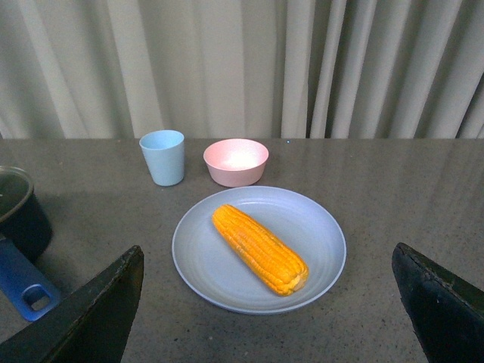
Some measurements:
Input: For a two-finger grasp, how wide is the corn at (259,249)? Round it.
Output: 5cm
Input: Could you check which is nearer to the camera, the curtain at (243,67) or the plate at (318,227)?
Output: the plate
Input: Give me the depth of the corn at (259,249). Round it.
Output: 35cm
